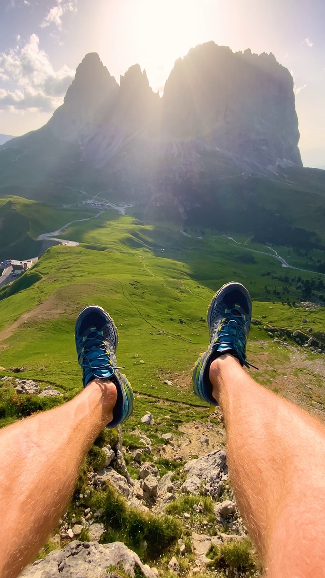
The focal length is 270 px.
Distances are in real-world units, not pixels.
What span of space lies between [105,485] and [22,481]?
4.60 m

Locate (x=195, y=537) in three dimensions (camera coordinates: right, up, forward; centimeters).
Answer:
(75, -576, 616)

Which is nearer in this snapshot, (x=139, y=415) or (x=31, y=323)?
(x=139, y=415)

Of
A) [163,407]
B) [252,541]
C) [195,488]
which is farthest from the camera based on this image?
[163,407]

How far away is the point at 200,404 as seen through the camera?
2243 cm

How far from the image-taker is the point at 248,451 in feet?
12.3

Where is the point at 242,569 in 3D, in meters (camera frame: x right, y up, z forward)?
(1.53, -5.37, 5.11)

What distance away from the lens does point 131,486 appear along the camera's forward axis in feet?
27.4

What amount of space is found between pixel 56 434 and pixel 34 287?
70.2 metres

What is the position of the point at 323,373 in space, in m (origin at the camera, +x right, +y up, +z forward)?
(28.19, -14.92, 46.80)

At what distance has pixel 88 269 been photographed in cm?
7831

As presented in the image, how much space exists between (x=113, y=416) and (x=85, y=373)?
1665 mm

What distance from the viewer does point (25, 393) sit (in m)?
13.8

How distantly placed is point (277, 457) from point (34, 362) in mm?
33716

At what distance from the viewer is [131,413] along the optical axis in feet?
24.5

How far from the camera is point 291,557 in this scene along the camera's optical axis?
2.24m

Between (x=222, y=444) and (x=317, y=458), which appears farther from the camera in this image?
(x=222, y=444)

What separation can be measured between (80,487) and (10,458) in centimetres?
406

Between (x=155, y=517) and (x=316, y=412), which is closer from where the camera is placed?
(x=155, y=517)

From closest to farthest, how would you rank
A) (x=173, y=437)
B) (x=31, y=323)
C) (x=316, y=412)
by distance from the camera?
1. (x=173, y=437)
2. (x=316, y=412)
3. (x=31, y=323)

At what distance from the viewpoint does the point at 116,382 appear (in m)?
6.93

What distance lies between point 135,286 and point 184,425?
57493 millimetres

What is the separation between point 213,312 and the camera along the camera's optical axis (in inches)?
413
